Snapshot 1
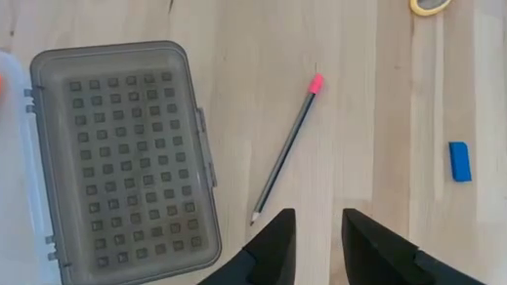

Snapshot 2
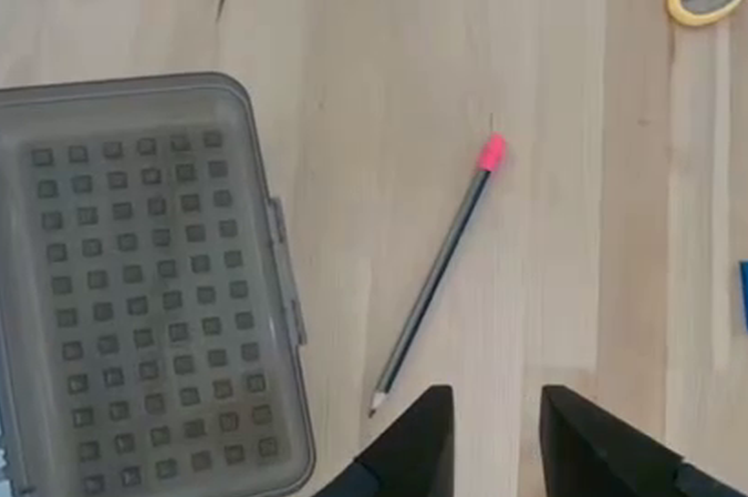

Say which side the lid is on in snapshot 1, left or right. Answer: left
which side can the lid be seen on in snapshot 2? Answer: left
